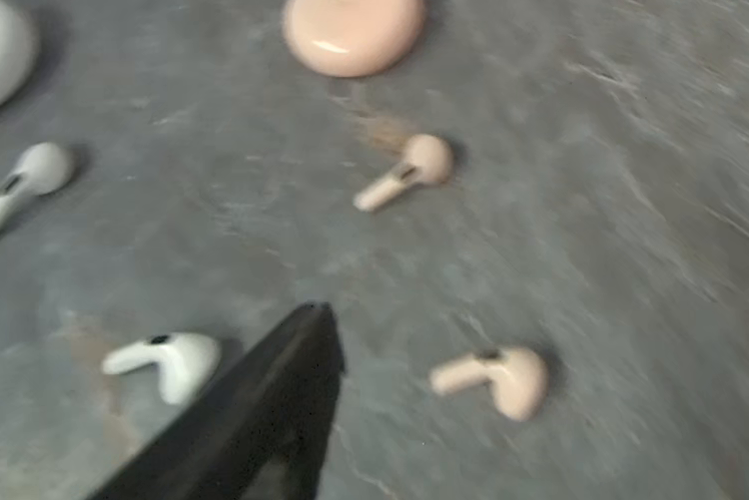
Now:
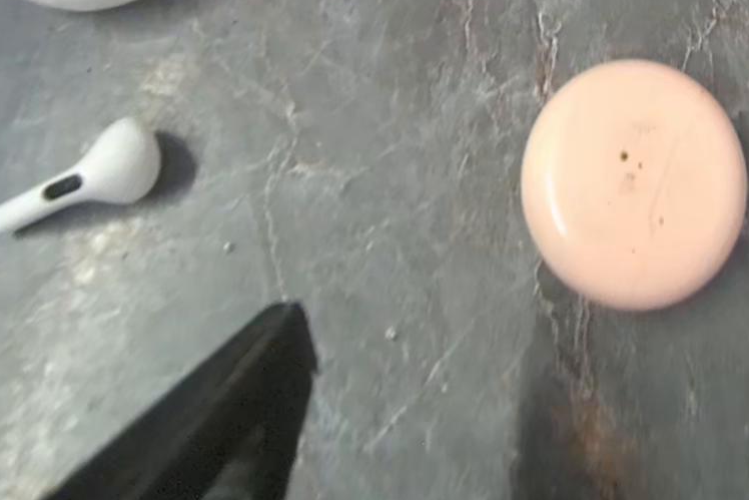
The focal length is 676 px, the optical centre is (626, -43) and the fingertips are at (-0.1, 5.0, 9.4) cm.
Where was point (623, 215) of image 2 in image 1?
[347, 19]
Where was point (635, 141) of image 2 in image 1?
out of view
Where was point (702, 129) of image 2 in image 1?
out of view
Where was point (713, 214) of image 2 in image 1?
out of view
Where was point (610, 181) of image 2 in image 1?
[332, 9]
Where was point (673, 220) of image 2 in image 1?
[377, 7]
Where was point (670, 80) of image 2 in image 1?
out of view
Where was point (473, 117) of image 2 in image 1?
[256, 46]
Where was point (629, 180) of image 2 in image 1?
[342, 3]
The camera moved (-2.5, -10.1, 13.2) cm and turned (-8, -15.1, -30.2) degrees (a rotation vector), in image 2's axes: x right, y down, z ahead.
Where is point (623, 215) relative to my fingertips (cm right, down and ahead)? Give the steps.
Same point in image 1: (347, 19)
Lens distortion: small
Corrected for the turn = (347, 19) rotated by (8, 15.1, 30.2) degrees = (560, -168)
Disparity in y = -168 − 215 = -383 px
Pixels from centre = -168 − (-43) = -125 px
Depth = (focal length × move down − pixels from centre × move ahead) ÷ disparity = (676 × (-10.1) − (-125) × 13.2) ÷ (-383) = (-6827.6 − (-1650)) ÷ (-383) = -5177.6 ÷ (-383) = 13.5 cm
Right of the camera ≈ -0.1 cm
Down from the camera ≈ 4.8 cm
Offset = (right, down, depth) − fingertips = (-0.1, 4.8, 13.5) − (-0.1, 5.0, 9.4) = (0.0, -0.2, 4.1) cm
Would closing now pinch that exact spot? no
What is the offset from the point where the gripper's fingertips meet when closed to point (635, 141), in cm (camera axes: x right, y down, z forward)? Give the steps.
Same point in image 1: out of view, so can't triangulate
Estimated depth ≈ 14.6 cm
Right of the camera ≈ 0.2 cm
Down from the camera ≈ 3.7 cm
Offset = (right, down, depth) − fingertips = (0.2, 3.7, 14.6) − (-0.1, 5.0, 9.4) = (0.3, -1.3, 5.2) cm
Would closing now pinch that exact spot? no
